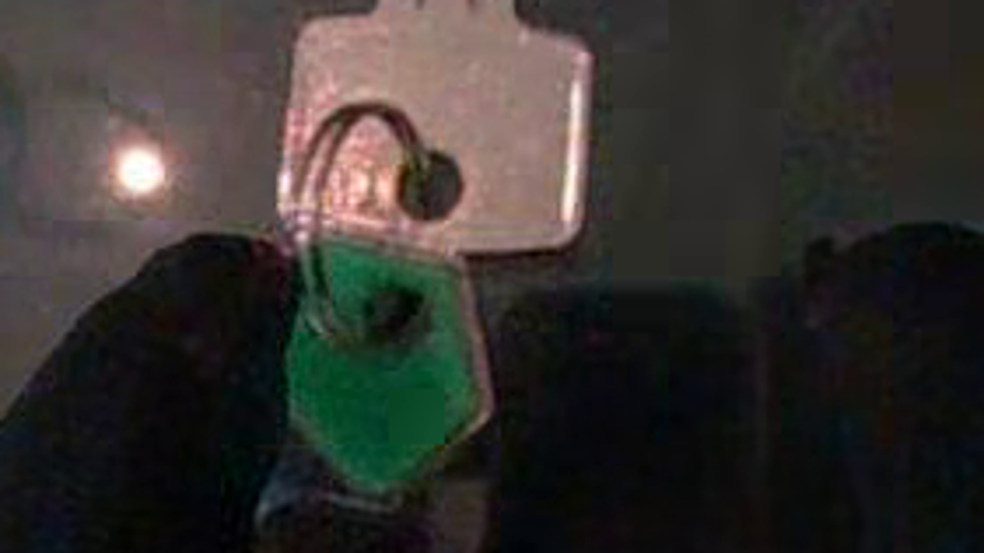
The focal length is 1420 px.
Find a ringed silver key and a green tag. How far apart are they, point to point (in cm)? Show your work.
Ringed silver key: pixel (495, 92), depth ≈ 12.0 cm
Green tag: pixel (386, 400), depth ≈ 11.6 cm
Offset across the image ≈ 2.7 cm
Depth offset = 12.0 - 11.6 = 0.4 cm
Straight-line distance = sqrt(offset across the image^2 + depth offset^2) = sqrt(2.7^2 + 0.4^2) = 2.7 cm
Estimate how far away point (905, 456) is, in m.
0.081
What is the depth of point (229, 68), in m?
0.126
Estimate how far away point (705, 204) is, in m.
0.120
